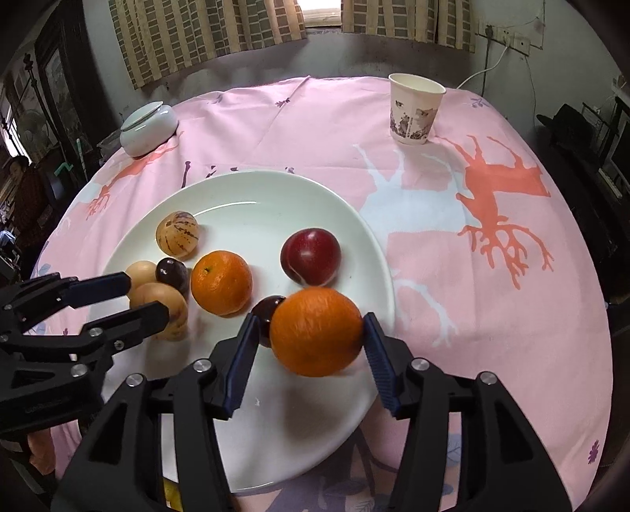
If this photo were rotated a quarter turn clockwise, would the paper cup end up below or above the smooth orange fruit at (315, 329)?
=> below
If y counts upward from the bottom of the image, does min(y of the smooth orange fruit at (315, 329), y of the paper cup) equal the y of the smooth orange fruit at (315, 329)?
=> yes
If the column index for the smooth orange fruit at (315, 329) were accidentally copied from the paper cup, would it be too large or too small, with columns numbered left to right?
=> too large
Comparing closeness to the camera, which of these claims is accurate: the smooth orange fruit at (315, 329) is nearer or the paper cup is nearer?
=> the smooth orange fruit is nearer
